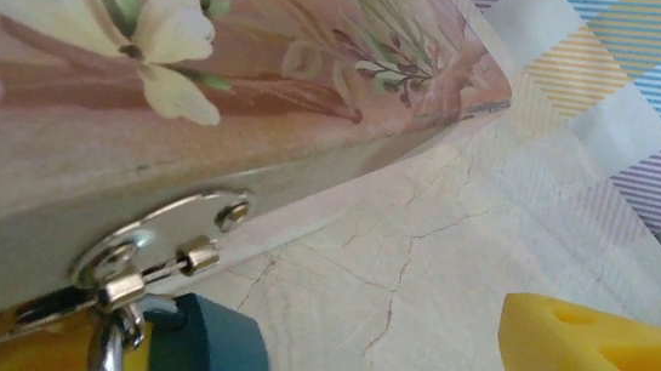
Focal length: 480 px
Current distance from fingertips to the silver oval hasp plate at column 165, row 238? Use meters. 0.043
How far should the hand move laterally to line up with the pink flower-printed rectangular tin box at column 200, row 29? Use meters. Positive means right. -0.021
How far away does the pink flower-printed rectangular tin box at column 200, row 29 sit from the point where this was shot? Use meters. 0.069
